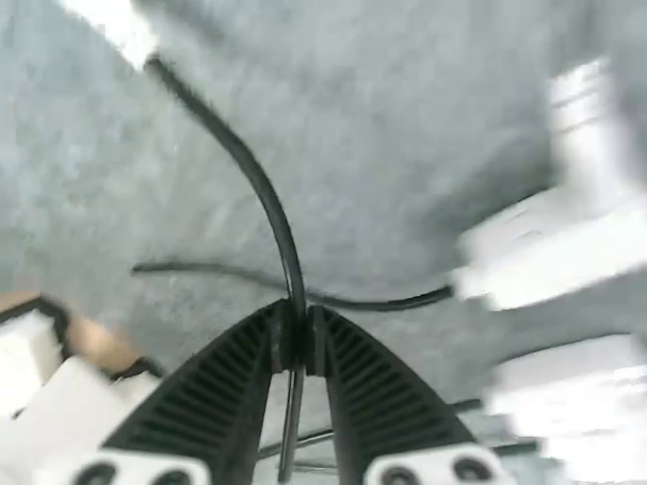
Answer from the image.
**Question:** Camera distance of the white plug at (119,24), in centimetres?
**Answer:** Depth: 13.9 cm.

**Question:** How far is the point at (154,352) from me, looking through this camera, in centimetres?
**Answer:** I'd estimate 20.5 cm.

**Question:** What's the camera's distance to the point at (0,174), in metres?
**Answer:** About 0.169 m from the camera.

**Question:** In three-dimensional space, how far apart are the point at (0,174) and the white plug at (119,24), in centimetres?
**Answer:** ~7.8 cm

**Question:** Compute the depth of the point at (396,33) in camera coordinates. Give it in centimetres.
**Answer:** 13.1 cm from the camera.

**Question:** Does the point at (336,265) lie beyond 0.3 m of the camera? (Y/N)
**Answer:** N

